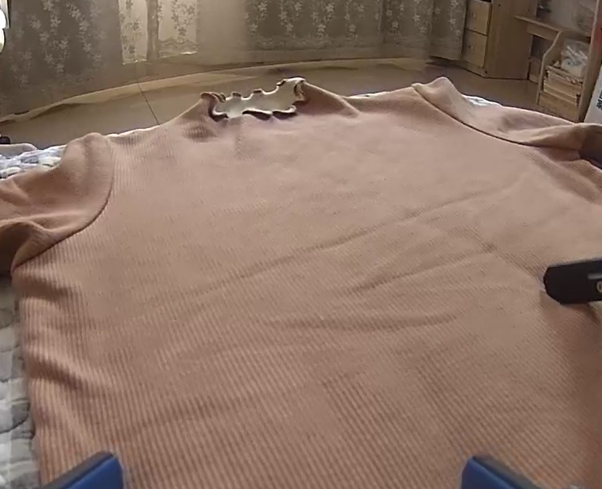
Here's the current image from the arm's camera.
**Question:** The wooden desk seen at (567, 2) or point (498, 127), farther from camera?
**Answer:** wooden desk seen at (567, 2)

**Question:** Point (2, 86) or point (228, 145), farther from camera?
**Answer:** point (2, 86)

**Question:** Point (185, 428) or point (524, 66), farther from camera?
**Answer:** point (524, 66)

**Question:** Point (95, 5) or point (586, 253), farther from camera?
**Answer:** point (95, 5)

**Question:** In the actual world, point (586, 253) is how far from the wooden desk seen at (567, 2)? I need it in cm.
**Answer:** 233.8

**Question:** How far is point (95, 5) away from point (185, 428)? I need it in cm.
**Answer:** 194.0

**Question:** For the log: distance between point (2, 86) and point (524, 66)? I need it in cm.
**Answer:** 225.2

